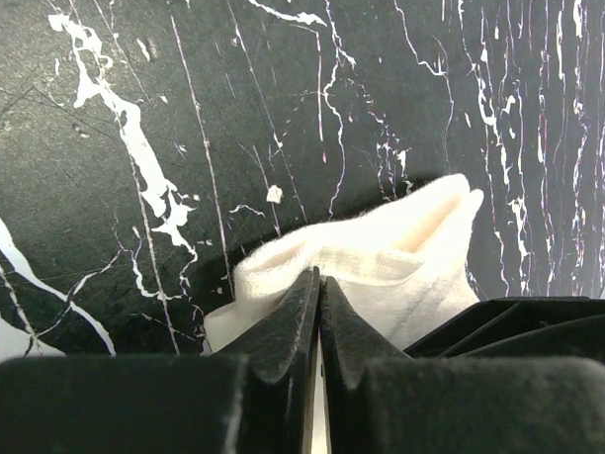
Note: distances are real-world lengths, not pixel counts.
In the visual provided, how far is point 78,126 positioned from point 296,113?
67 mm

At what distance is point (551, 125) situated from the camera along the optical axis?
1.101ft

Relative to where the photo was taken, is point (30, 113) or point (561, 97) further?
point (561, 97)

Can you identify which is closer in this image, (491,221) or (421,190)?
(421,190)

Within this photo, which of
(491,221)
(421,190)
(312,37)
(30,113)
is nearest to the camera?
(30,113)

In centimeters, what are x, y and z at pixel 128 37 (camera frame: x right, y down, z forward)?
(-4.1, -4.5, 10.3)

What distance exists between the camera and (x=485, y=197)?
0.263 meters

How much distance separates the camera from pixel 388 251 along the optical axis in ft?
0.554

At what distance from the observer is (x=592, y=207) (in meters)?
0.488

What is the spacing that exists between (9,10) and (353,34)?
0.355 feet

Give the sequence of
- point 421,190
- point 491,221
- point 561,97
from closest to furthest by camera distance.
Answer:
point 421,190 < point 491,221 < point 561,97

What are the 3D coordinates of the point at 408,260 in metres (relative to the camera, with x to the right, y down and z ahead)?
(0.044, 0.014, 0.174)

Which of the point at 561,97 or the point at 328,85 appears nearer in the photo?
the point at 328,85

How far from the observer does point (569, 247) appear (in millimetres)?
436

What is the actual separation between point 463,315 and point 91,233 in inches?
5.95

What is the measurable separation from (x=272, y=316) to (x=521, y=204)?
271mm

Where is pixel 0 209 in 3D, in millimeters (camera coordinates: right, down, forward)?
(-62, -4, 90)

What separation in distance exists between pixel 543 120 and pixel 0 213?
1.144 ft

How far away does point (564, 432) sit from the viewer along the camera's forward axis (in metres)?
0.029

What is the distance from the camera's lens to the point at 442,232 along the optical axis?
0.192 meters

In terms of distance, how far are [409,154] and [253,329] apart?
12.9 cm

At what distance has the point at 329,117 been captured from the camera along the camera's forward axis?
6.07 inches

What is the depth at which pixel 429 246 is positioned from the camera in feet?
0.609
